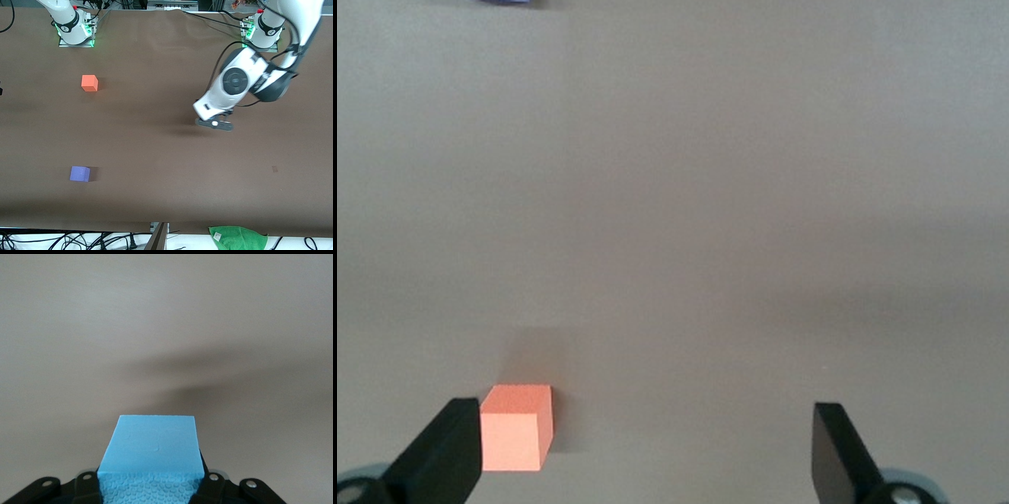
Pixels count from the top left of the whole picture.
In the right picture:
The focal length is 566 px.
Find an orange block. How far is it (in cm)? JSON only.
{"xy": [518, 428], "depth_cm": 54.5}
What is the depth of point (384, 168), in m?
0.55
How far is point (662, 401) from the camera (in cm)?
60.6
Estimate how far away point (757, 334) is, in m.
0.59
